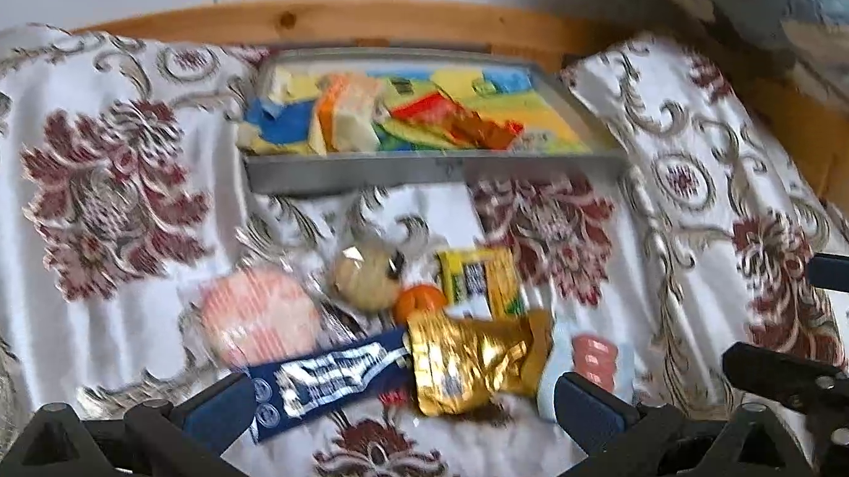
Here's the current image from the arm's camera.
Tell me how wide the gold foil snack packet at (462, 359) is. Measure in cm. ~5.3 cm
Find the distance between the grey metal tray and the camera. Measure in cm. ~36.0 cm
